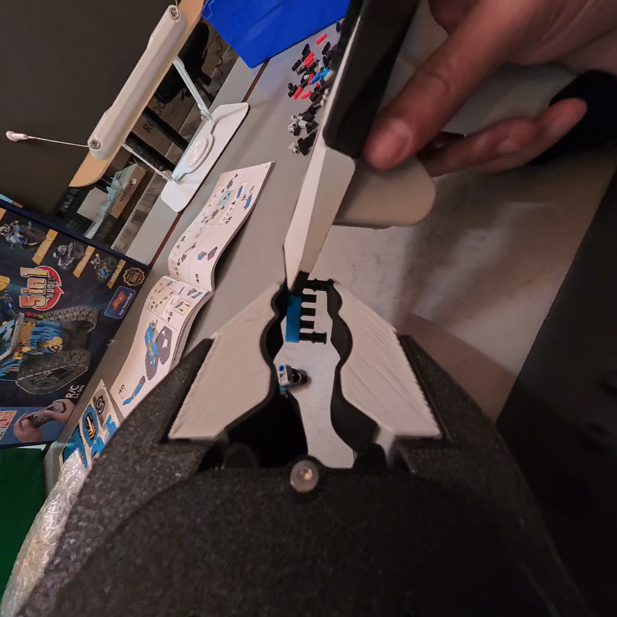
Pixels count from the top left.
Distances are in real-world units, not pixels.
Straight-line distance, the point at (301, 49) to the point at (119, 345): 21.3 in.
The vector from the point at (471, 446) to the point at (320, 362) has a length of 5.2 in.
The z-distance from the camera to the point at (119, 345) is 16.1 in.
